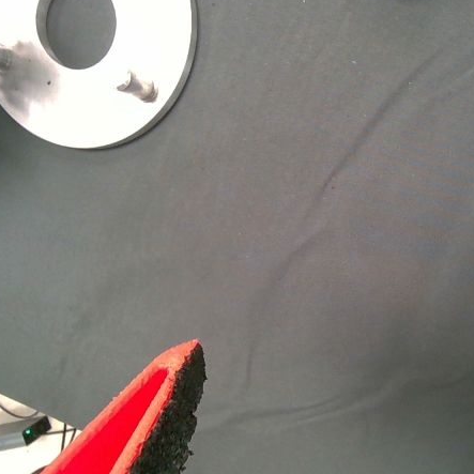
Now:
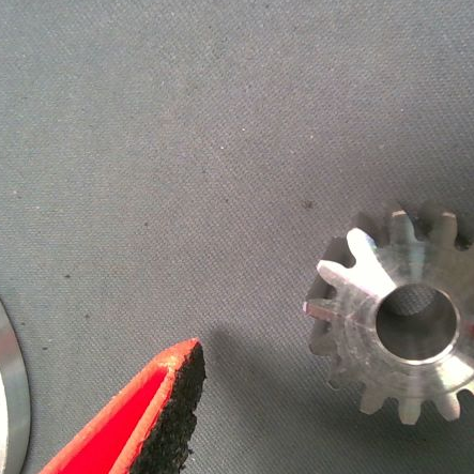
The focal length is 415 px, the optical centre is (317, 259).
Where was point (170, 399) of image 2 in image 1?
on the gripper
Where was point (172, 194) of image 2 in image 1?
out of view
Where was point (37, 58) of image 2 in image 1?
out of view
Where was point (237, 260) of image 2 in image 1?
out of view
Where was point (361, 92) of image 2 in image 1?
out of view
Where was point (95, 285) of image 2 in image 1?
out of view
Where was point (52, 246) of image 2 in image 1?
out of view
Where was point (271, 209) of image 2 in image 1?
out of view
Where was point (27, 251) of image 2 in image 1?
out of view
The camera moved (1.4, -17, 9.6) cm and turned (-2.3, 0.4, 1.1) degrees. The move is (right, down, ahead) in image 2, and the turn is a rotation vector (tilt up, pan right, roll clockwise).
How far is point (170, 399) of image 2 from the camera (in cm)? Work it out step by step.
Same point in image 1: it moves with the camera, so can't triangulate
Depth ~ 7.6 cm
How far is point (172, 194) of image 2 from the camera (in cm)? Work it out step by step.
Same point in image 1: out of view, so can't triangulate
Depth ~ 10.2 cm
